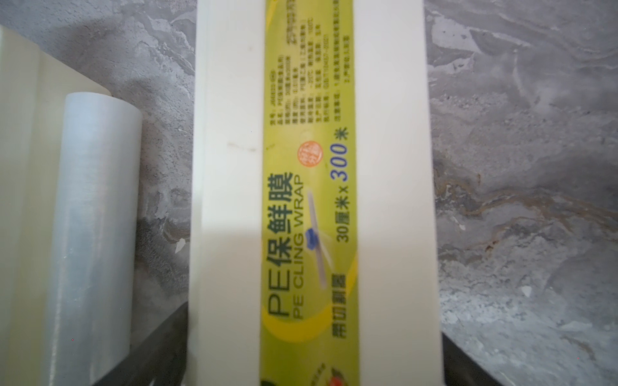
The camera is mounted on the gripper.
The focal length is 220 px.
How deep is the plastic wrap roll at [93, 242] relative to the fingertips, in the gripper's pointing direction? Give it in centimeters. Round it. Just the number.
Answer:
6
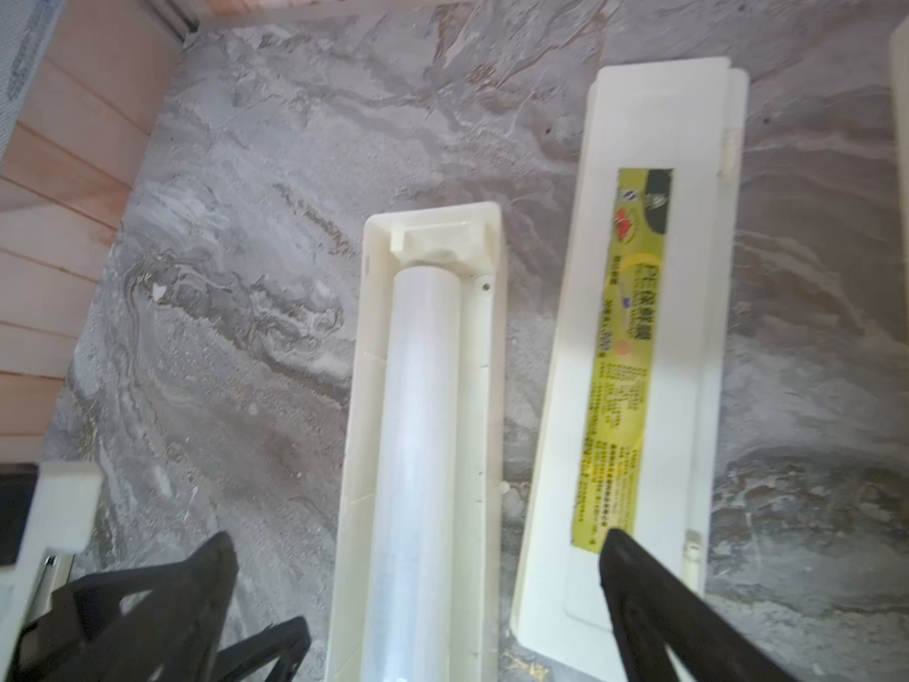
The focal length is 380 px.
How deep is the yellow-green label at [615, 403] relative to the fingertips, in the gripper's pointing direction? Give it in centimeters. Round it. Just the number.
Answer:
14
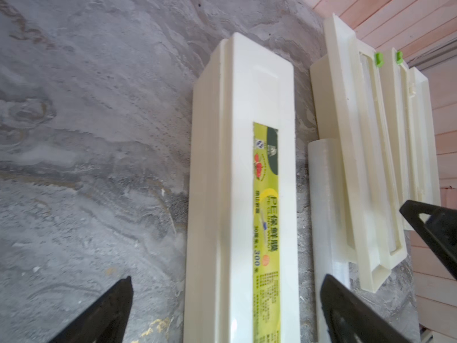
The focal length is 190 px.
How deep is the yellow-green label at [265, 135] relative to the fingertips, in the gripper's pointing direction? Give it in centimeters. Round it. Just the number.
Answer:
10
